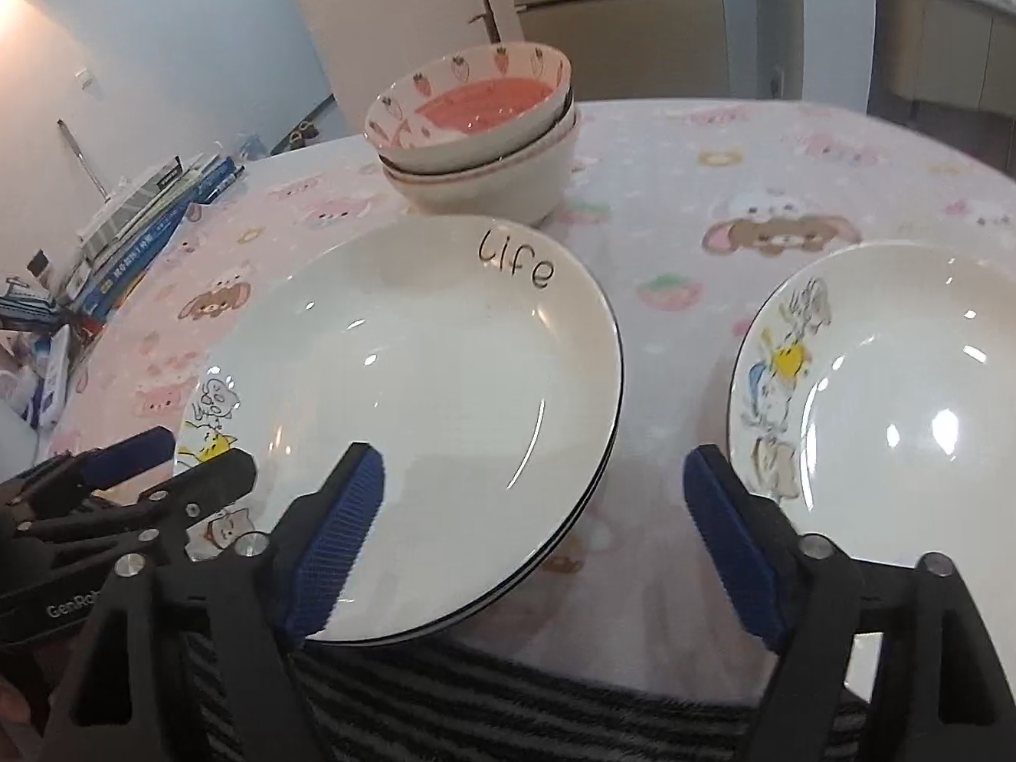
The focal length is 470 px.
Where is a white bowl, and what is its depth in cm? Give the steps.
Pixel: (524, 185)
Edges: (417, 206), (573, 159)
Apparent size = sqrt((573 - 417)^2 + (206 - 159)^2) = 163 px
True size ≈ 8.9 cm
Distance from the camera = focal length * true size / apparent size = 470 * 8.9 / 163 = 25.7 cm
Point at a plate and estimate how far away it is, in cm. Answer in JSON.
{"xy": [916, 406], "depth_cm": 15.0}
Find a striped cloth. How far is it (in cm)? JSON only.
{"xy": [434, 720], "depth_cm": 9.8}
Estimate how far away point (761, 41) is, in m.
1.296
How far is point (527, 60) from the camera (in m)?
0.264
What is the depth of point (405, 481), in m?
0.175
